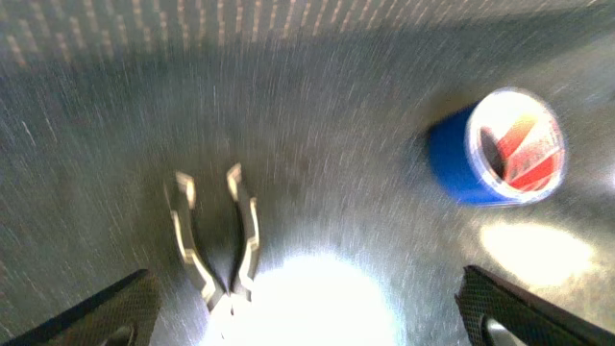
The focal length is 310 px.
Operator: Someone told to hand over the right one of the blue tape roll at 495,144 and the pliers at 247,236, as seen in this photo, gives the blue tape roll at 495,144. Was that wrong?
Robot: No
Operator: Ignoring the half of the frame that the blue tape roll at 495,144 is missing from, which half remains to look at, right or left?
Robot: Right
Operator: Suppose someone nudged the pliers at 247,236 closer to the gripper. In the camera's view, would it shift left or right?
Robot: Right
